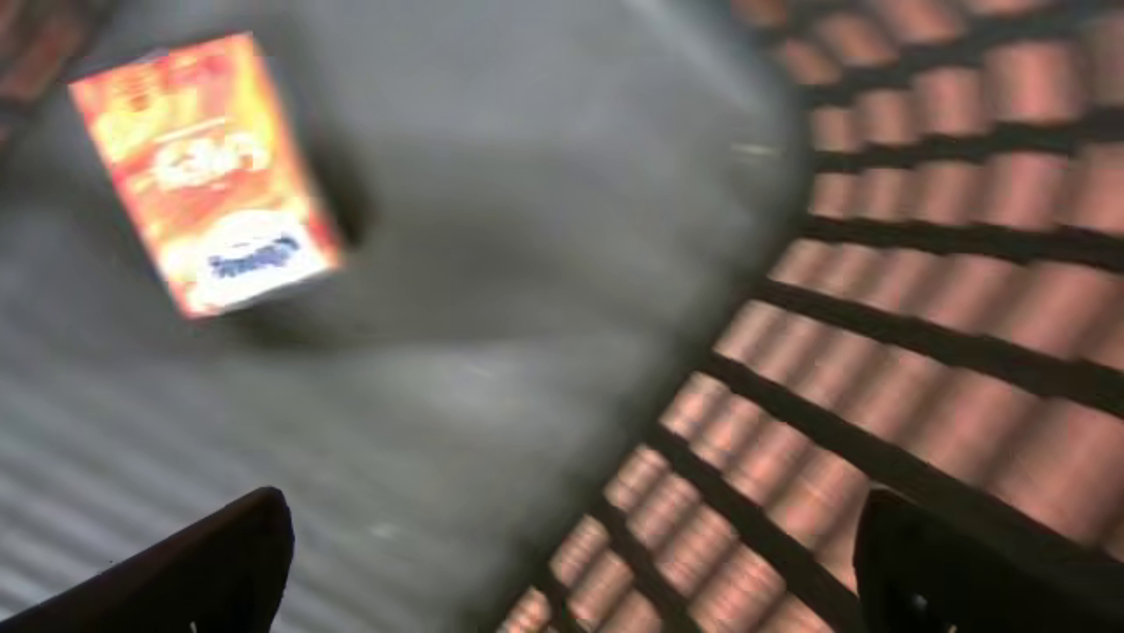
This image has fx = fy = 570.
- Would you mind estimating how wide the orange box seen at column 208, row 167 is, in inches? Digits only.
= 2.0
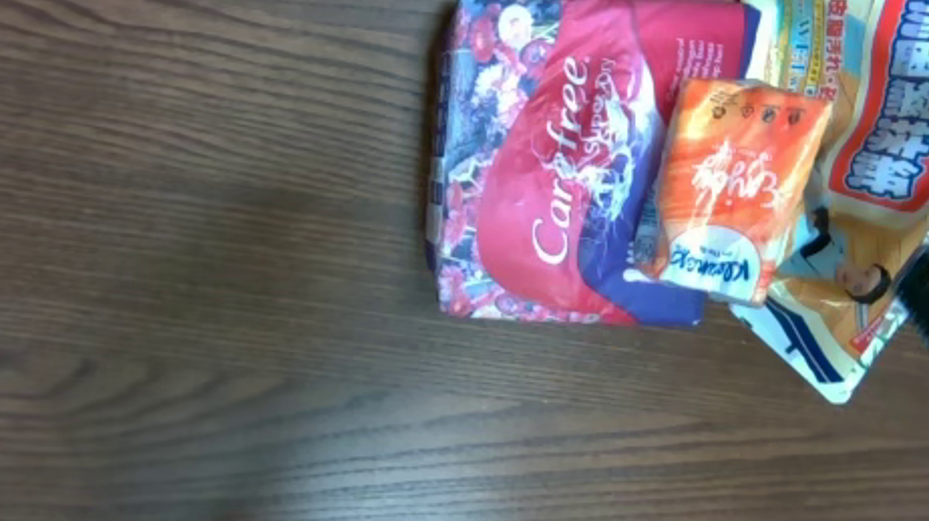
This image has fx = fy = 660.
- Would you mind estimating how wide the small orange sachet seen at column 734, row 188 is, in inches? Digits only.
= 2.0
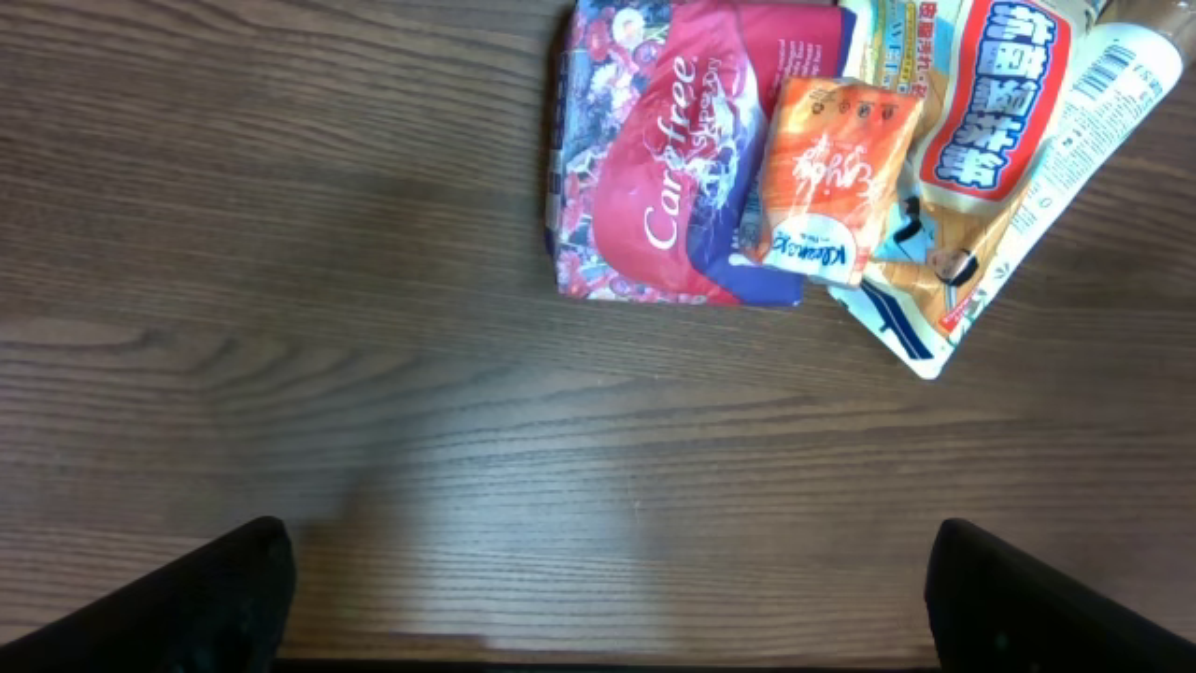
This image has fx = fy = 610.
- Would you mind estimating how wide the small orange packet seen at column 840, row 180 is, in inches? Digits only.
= 2.0
